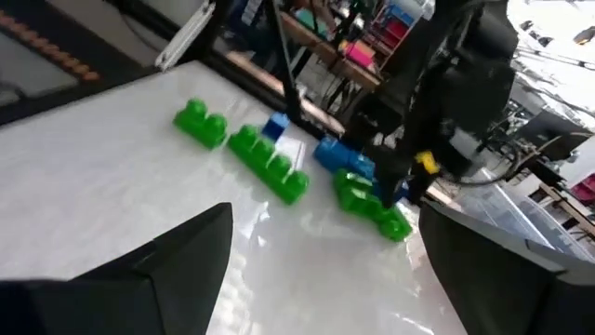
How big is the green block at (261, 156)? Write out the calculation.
Physical size: about 12.3 cm
Opposite edges: (237, 133), (302, 194)
Apparent size = sqrt((302 - 237)^2 + (194 - 133)^2) = 89 px
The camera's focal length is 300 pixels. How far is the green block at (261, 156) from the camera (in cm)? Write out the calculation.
Distance = focal length * physical size / apparent size = 300 * 12.3 / 89 = 41.5 cm
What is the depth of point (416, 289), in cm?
41.6
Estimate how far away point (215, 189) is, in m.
0.345
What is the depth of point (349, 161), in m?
0.537
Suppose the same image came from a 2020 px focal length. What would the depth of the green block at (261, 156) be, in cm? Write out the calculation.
Distance = focal length * physical size / apparent size = 2020 * 12.3 / 89 = 279.2 cm
